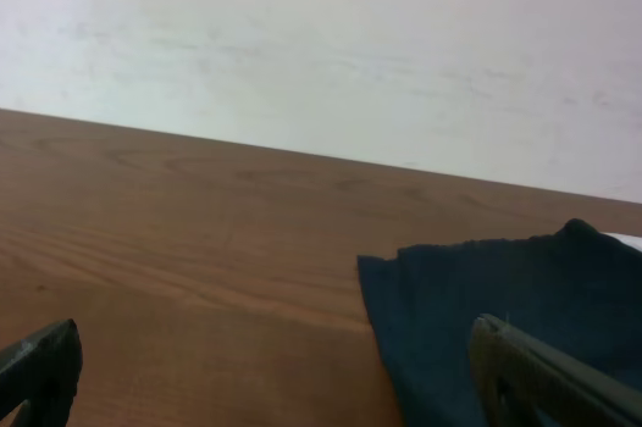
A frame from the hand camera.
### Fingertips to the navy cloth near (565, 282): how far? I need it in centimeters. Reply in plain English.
37.9 cm, roughly.

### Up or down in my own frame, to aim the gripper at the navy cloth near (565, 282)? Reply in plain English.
Move the gripper down.

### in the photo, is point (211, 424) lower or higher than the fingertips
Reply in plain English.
In the photo, point (211, 424) appears lower than the fingertips.

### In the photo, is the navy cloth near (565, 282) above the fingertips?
Yes.

